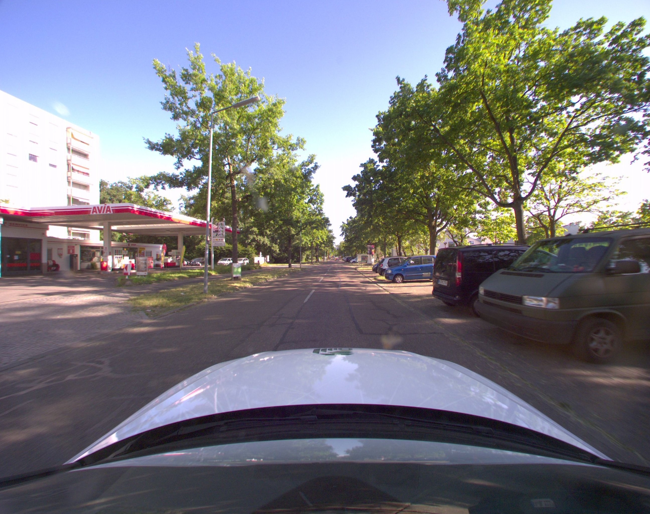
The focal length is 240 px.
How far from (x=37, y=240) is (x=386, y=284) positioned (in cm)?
2983

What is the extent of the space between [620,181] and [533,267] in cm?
2209

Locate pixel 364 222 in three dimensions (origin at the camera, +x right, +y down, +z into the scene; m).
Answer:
(4.91, -4.58, 34.05)

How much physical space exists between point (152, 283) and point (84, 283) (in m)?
4.15

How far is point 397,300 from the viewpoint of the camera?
27.4 ft

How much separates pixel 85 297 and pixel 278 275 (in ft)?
44.3

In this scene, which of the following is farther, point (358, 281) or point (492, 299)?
point (358, 281)

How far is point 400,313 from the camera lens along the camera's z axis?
6.59m

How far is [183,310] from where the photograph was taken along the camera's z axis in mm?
8329

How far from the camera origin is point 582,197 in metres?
16.3

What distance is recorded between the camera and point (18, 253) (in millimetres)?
20137

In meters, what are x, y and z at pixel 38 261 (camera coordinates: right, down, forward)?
(-26.01, 0.55, 21.71)

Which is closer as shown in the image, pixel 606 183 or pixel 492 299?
pixel 492 299

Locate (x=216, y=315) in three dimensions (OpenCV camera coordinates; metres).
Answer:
(-3.36, 1.74, 7.20)

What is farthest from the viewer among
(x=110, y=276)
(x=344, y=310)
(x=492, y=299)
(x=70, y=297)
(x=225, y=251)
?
(x=225, y=251)

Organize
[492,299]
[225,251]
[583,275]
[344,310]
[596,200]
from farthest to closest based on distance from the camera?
1. [225,251]
2. [596,200]
3. [344,310]
4. [492,299]
5. [583,275]

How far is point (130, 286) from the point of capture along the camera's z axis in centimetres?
1380

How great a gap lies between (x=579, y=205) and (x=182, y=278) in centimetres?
3070

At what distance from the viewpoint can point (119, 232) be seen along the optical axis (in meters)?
30.1

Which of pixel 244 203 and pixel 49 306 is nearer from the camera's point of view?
pixel 49 306

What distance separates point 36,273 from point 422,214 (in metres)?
37.1

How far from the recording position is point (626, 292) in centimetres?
348

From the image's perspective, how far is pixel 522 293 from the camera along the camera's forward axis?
387cm
